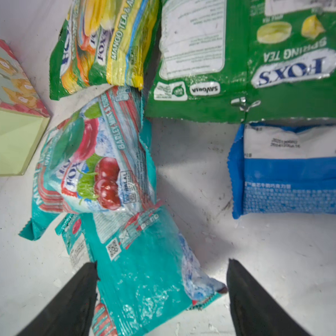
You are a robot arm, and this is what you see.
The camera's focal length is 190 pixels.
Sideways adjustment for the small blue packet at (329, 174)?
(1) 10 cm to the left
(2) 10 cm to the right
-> 2
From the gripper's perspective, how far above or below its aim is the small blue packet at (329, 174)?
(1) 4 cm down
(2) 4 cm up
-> 2
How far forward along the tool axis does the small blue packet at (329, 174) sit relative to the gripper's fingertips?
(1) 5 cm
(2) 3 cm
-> 2
